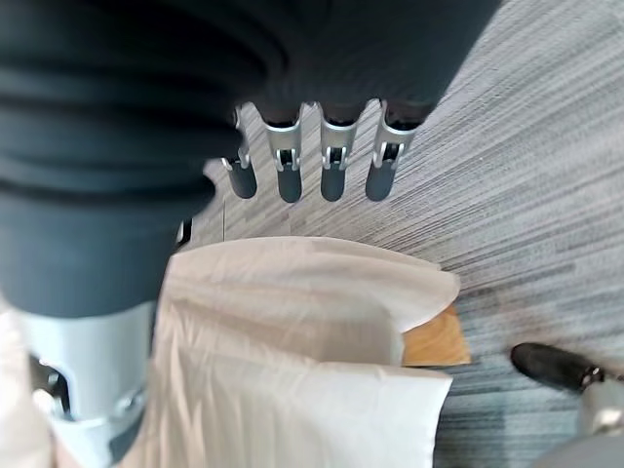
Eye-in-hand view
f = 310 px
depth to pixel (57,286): 6.0 cm
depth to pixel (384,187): 17.1 cm
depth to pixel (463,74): 55.0 cm
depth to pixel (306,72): 6.9 cm
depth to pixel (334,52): 6.3 cm
